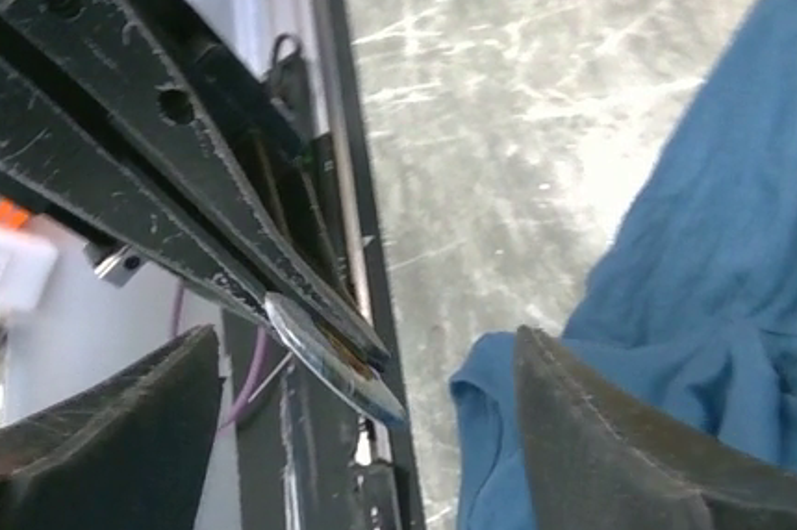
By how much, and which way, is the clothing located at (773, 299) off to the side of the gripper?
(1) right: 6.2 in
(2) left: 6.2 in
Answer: (1) right: 6.2 in
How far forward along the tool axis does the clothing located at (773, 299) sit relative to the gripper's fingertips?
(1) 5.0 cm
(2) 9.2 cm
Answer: (2) 9.2 cm
